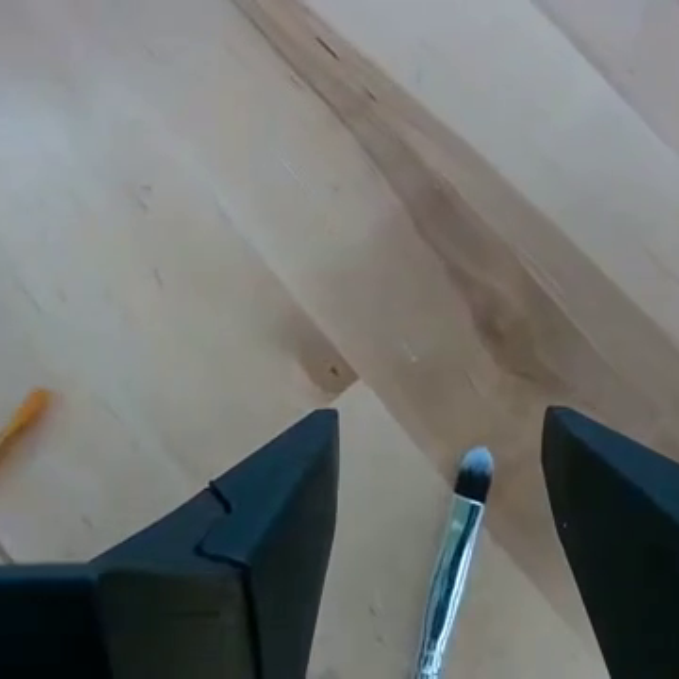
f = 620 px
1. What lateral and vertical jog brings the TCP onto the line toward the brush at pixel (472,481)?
Right by 0.006 metres and down by 0.021 metres
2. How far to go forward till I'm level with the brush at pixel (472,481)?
0.018 metres
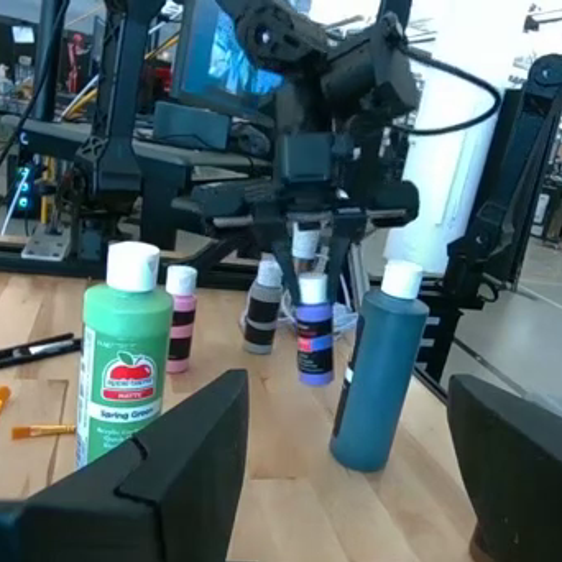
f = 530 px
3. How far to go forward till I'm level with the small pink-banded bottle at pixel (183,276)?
0.378 metres
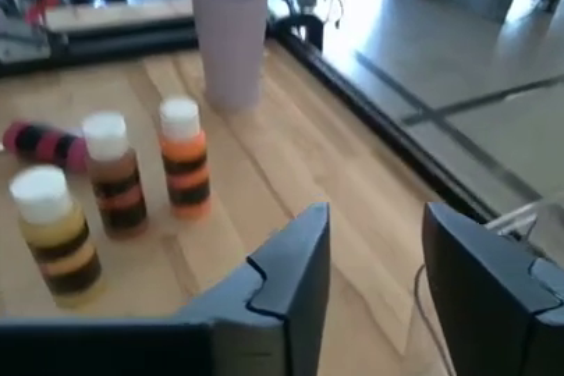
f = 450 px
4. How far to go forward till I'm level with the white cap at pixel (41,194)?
0.128 metres
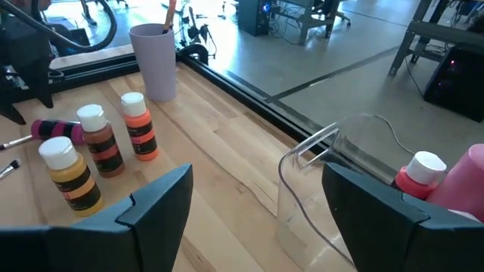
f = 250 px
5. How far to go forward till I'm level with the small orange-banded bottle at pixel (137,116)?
0.209 metres
